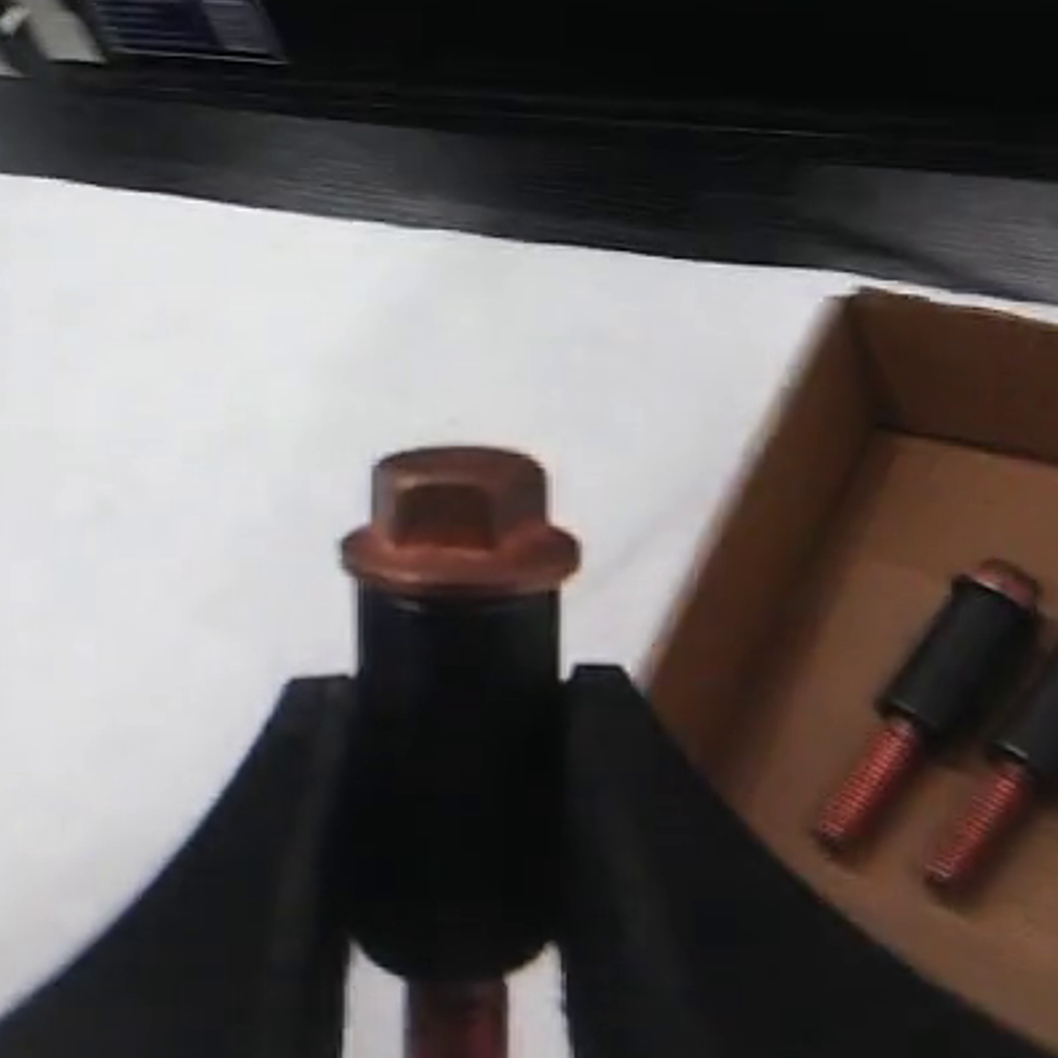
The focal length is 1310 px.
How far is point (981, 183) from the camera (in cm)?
51.7
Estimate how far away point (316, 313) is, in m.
0.613
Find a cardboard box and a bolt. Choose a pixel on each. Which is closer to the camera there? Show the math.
Cardboard box: pixel (939, 439), depth: about 42.8 cm
Bolt: pixel (976, 639), depth: about 35.2 cm
Compare the depths: 35.2 < 42.8
Closer to the camera: bolt
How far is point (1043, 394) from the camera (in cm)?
39.0
